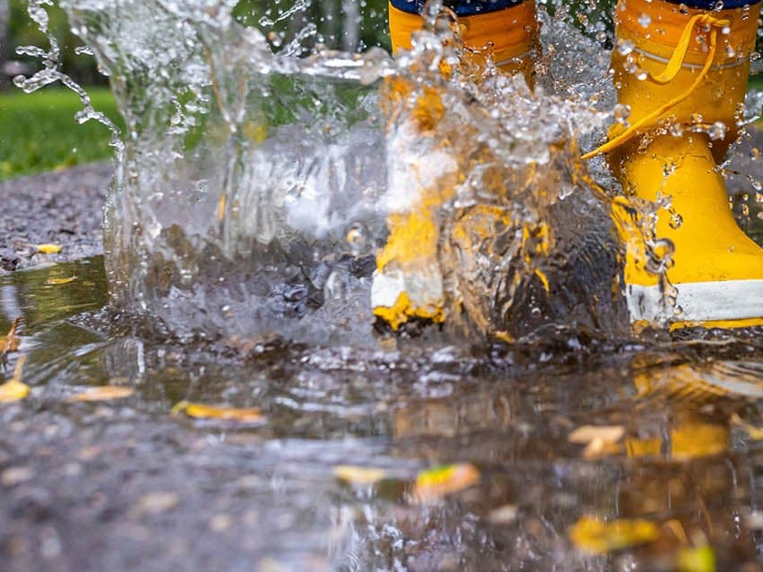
Tell me the distance from the camera to the yellow boot pull tab. (Unit: m)

approximately 1.102 metres

depth from camera for the yellow rain boot at x=685, y=167
(Unit: m)

approximately 1.117 metres

The white boot sole at x=713, y=303 is how far from the camera? (Unit: m)

approximately 1.030 metres

